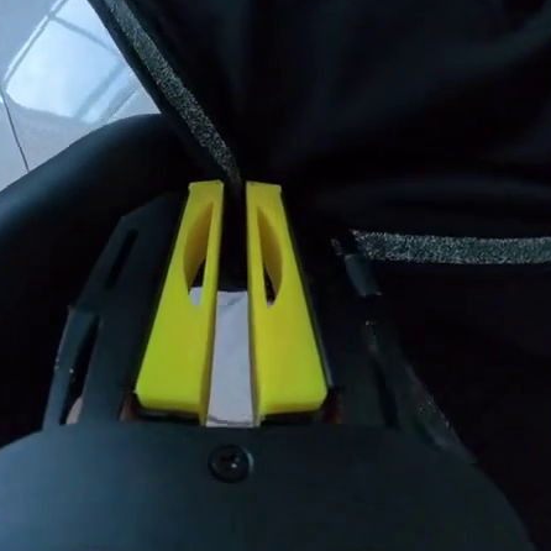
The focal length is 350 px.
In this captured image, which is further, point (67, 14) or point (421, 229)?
point (67, 14)

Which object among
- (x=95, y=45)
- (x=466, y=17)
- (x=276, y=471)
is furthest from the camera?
(x=95, y=45)

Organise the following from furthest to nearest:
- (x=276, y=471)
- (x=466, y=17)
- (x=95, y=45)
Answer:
(x=95, y=45)
(x=466, y=17)
(x=276, y=471)

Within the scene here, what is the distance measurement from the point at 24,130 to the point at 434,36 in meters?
1.73

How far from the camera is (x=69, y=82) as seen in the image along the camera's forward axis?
1.12m

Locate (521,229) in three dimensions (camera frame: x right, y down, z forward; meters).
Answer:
(0.169, -0.023, 0.206)

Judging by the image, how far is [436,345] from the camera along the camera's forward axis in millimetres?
239

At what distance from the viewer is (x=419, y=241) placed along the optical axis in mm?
228

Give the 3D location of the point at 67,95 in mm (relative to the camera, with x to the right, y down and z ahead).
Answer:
(-862, -713, 1134)

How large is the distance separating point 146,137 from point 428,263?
0.24 meters

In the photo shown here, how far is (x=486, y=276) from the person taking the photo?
0.720 ft

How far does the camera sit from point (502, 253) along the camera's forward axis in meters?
0.21

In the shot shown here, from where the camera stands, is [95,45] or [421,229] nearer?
[421,229]

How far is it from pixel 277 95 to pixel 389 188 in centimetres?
10.5

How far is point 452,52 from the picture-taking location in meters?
0.19

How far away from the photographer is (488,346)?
23.0 centimetres

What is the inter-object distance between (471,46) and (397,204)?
0.12 m

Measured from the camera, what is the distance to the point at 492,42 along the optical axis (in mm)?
178

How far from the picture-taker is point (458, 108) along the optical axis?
19.7 centimetres

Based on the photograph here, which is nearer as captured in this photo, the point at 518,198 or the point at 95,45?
the point at 518,198

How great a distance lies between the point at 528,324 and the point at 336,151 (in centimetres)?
18.8

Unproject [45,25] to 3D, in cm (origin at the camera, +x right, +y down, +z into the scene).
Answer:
(-111.6, -116.5, 114.0)
